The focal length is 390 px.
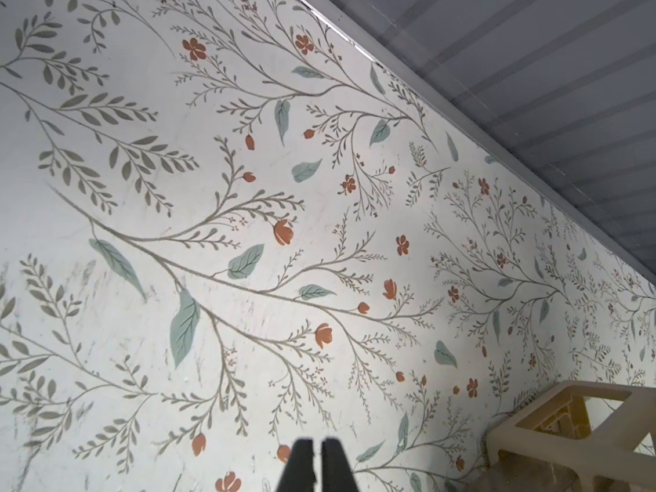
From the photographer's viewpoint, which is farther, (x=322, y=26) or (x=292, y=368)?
(x=322, y=26)

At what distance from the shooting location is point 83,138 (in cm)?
20.5

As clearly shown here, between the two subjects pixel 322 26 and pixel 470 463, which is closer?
pixel 322 26

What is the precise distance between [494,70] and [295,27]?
21.5 cm

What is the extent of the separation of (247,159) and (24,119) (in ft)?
0.400

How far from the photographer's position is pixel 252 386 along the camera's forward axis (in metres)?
0.242

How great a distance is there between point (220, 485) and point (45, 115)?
0.691 ft

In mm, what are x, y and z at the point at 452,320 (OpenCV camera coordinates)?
(112, 63, 360)

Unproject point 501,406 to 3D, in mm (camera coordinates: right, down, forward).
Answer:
(165, 143, 384)

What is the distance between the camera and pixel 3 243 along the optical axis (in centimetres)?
18.0

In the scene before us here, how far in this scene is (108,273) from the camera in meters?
0.204

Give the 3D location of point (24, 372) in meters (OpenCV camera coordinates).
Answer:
(-0.142, 0.055, 0.178)

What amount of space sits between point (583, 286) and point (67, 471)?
0.565 meters

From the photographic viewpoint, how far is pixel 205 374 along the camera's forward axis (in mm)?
226

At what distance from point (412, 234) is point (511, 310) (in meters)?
0.154

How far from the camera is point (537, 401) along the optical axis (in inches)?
15.70

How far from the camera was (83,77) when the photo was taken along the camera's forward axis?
0.687ft

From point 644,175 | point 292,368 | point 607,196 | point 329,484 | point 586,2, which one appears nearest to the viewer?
point 329,484

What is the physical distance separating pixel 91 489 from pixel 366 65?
33.7cm

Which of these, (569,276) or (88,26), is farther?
(569,276)

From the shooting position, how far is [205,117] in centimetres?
24.8

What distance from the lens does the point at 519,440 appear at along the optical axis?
0.336 m

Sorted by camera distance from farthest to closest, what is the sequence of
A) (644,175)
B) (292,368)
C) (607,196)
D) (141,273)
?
1. (607,196)
2. (644,175)
3. (292,368)
4. (141,273)
